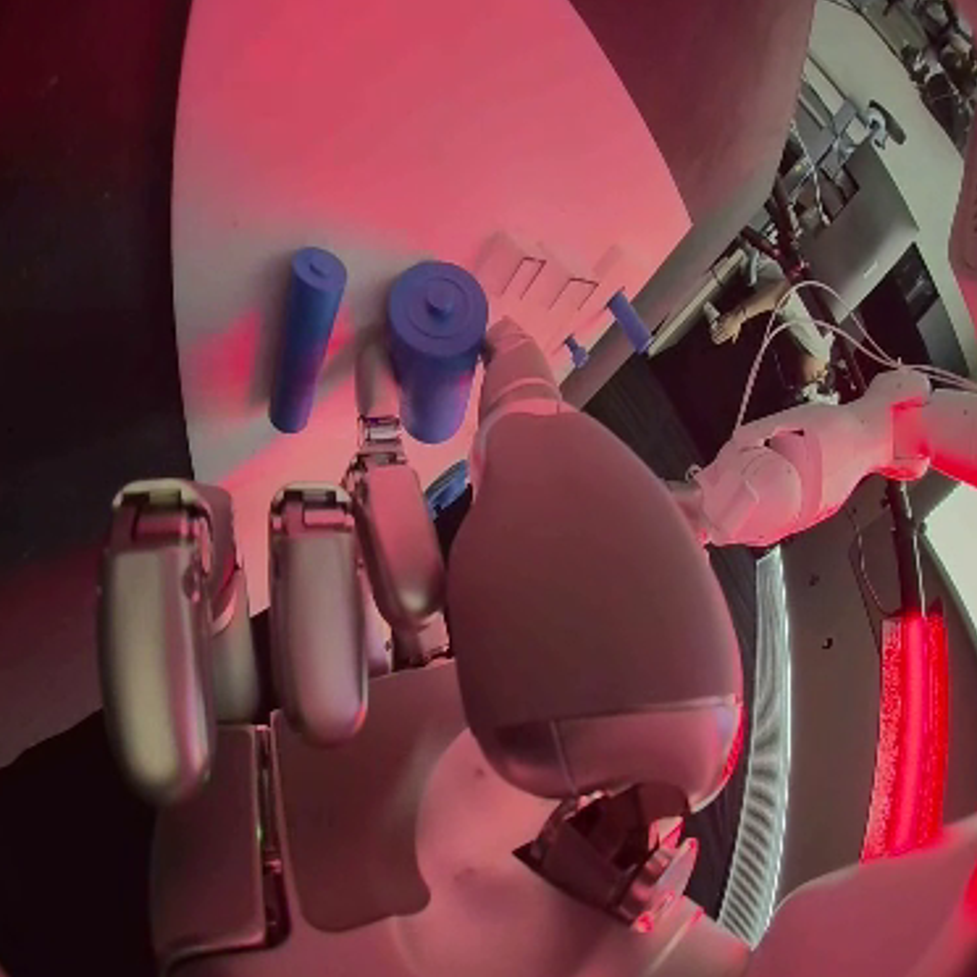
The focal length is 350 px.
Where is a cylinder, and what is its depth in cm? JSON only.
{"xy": [316, 277], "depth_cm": 7.8}
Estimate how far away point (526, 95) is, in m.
0.084
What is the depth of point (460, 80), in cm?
7.0
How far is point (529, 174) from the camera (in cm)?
11.2
